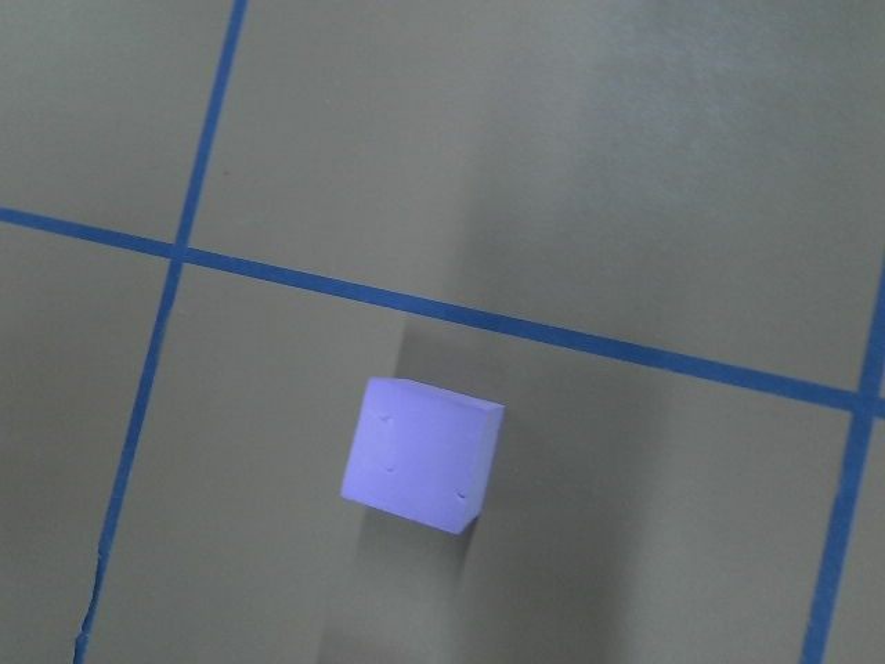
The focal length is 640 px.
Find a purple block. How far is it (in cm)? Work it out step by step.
Pixel: (425, 439)
Endpoints: (406, 518), (438, 389)
Apparent span = √((438 − 406)² + (518 − 389)²) = 133 px
Actual span ≈ 6.4 cm
Distance from the camera = focal length × actual span / apparent span = 640 × 6.4 / 133 = 30.8 cm
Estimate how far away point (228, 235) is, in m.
0.409
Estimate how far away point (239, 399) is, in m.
0.398
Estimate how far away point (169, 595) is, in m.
0.398
